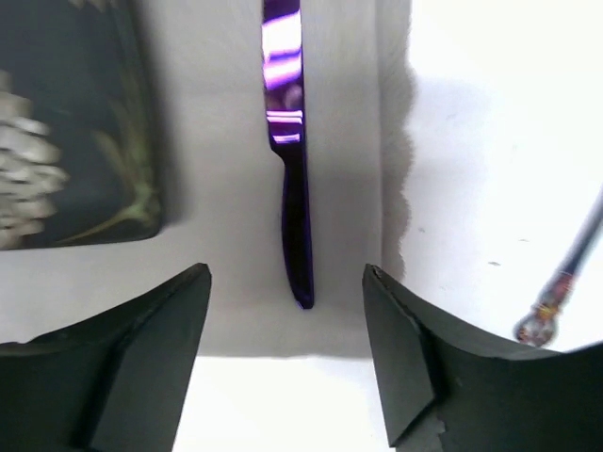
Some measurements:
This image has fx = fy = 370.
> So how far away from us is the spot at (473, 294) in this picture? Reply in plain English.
From the lens, the spot at (473, 294) is about 23.6 cm away.
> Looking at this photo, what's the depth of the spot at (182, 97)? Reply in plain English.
Measured from the camera, the spot at (182, 97) is 19.1 cm away.
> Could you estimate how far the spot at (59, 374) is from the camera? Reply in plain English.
The camera sees the spot at (59, 374) at a depth of 5.7 cm.
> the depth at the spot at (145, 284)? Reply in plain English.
The camera is separated from the spot at (145, 284) by 24.0 cm.
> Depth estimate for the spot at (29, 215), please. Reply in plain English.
The spot at (29, 215) is at a depth of 21.3 cm.
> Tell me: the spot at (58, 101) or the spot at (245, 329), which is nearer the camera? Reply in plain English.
Between the spot at (58, 101) and the spot at (245, 329), the lens is nearest to the spot at (58, 101).
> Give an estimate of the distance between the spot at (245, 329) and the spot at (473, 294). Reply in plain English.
The distance separating the spot at (245, 329) and the spot at (473, 294) is roughly 15.2 cm.
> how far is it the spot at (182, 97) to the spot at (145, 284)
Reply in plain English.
The straight-line distance between the spot at (182, 97) and the spot at (145, 284) is 12.2 cm.
